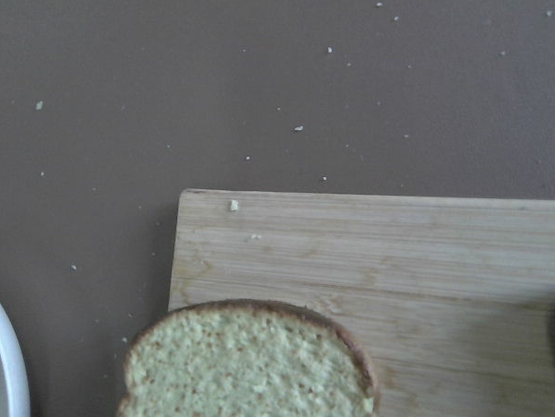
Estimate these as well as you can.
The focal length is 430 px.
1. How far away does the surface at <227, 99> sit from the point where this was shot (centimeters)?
22.2
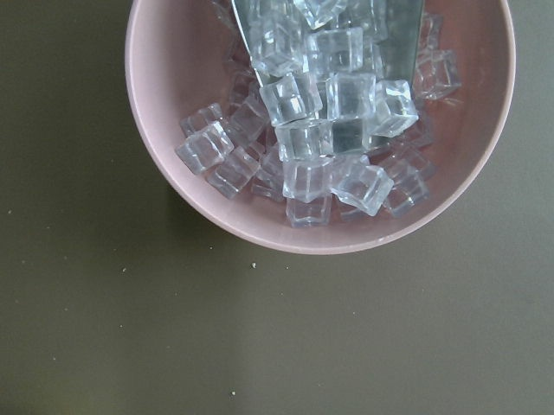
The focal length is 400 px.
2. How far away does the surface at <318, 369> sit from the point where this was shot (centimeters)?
30.7
